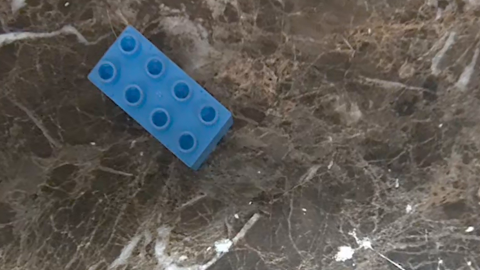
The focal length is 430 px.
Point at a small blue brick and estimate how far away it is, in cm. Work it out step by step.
Location: (141, 79)
Endpoints: (107, 50), (216, 144)
Size in the image = √((216 − 107)² + (144 − 50)²) = 144 px
Real size ≈ 6.6 cm
Distance from the camera = focal length × real size / size in the image = 430 × 6.6 / 144 = 19.7 cm
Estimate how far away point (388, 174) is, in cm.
22.9
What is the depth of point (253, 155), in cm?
22.6
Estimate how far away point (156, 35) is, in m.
0.226
